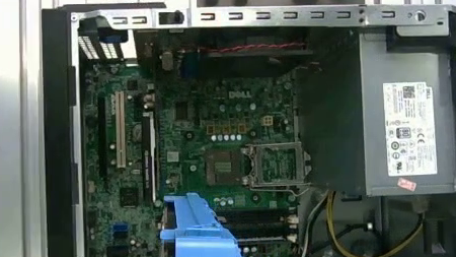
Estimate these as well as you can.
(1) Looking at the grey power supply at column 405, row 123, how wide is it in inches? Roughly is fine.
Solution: 6 inches.
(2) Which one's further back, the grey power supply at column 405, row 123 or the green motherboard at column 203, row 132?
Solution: The green motherboard.
